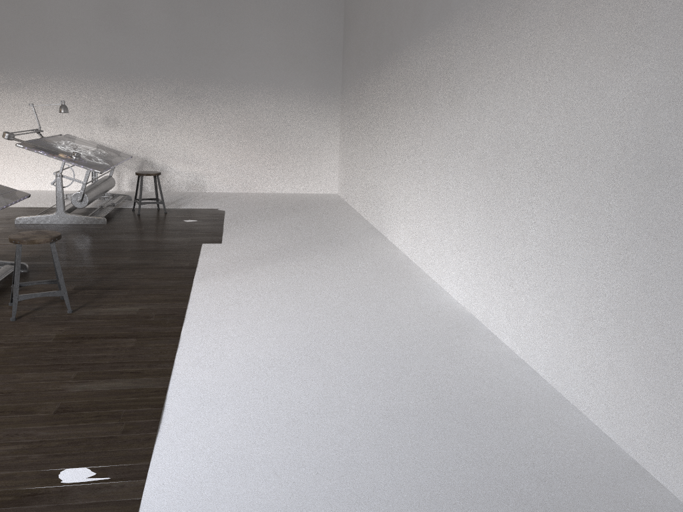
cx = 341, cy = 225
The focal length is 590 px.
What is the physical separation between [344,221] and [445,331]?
374cm

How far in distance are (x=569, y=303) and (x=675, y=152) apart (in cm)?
101

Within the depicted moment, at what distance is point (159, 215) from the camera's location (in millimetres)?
7457

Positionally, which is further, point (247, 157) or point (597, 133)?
point (247, 157)

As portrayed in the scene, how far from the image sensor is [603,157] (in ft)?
9.02

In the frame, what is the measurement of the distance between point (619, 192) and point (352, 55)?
658 cm

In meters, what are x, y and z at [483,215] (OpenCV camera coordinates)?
(0.98, -0.07, 4.08)

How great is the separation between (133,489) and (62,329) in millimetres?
1815

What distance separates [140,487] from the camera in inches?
87.6

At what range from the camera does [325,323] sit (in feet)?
13.1

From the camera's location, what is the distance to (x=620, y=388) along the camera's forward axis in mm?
2626

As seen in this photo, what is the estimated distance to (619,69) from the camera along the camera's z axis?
2.64 metres

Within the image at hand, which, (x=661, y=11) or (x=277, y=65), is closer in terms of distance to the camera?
(x=661, y=11)

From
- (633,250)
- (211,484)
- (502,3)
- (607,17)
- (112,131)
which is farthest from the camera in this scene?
(112,131)

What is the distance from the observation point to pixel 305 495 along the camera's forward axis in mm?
2218

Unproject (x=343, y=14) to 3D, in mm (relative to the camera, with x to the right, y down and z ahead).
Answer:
(37, -3347, 9373)

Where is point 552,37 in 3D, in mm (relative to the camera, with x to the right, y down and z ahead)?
(1144, -1016, 3200)

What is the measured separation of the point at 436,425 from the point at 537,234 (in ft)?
4.15

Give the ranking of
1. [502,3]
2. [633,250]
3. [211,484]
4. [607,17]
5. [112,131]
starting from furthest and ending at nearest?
[112,131]
[502,3]
[607,17]
[633,250]
[211,484]

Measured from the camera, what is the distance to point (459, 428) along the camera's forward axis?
273 centimetres

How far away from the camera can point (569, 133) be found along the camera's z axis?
303cm

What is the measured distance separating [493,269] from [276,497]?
2247mm

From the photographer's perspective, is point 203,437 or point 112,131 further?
point 112,131
